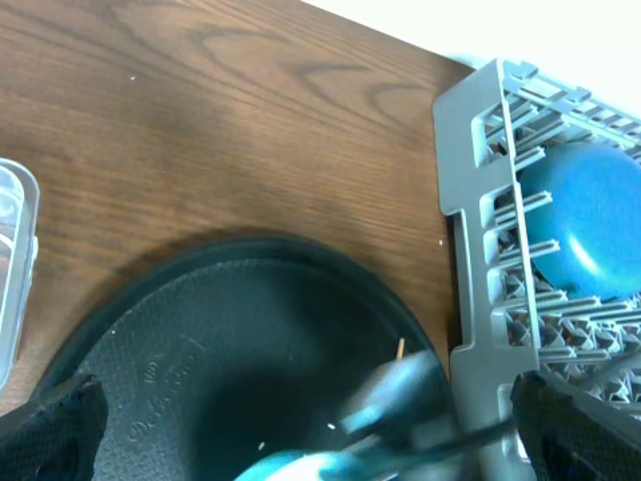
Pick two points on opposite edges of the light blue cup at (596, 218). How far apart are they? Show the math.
Physical span: about 17.3 cm
Endpoints: (585, 144), (609, 298)
Span in pixels = sqrt((609 - 585)^2 + (298 - 144)^2) = 156 px
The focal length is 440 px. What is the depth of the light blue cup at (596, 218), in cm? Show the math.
Distance from the camera = focal length * physical span / span in pixels = 440 * 17.3 / 156 = 48.8 cm
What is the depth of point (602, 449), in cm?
6.9
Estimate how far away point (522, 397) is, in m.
0.094
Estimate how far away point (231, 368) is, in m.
0.354
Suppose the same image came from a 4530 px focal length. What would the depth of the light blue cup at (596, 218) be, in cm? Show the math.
Distance from the camera = focal length * physical span / span in pixels = 4530 * 17.3 / 156 = 502.4 cm
